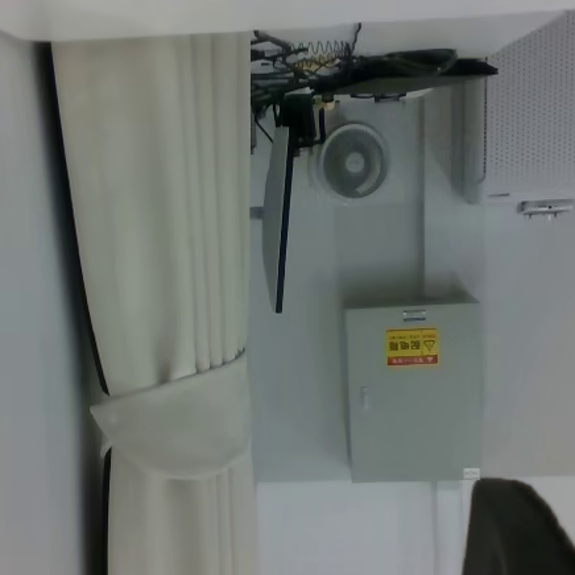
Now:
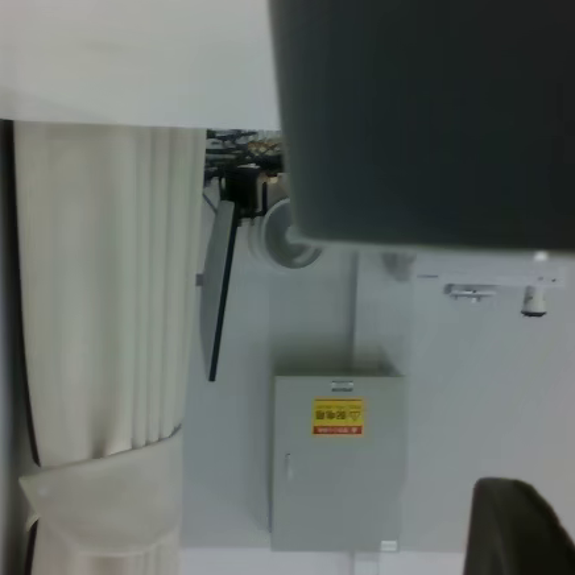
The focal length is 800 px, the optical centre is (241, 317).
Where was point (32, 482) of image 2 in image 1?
[102, 410]
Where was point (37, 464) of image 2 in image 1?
[106, 394]
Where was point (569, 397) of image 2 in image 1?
out of view
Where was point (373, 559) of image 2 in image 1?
[456, 487]
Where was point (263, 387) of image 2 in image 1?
[333, 321]
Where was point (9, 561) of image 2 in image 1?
[86, 488]
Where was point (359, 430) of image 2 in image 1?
[435, 359]
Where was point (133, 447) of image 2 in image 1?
[198, 371]
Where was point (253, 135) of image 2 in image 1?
[304, 51]
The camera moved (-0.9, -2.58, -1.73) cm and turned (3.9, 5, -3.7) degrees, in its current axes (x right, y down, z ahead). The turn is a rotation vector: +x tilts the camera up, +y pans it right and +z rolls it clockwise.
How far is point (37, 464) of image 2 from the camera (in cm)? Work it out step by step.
Same point in image 1: (106, 394)
Lens distortion: small
Without the rotation = (106, 394) rotated by (-3.9, -5, 3.7) degrees = (25, 440)
Parallax in y = 440 - 464 = -24 px
Pixels from centre = 440 - 317 = 123 px
Depth = (focal length * move down - pixels from centre * move ahead) / parallax = (800 * (-2.58) - 123 * (-1.73)) / (-24) = (-2064 - (-212.79)) / (-24) = -1851.21 / (-24) = 77.1 cm
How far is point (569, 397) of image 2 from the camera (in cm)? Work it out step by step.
Same point in image 1: out of view, so can't triangulate
Estimated depth: about 272.4 cm
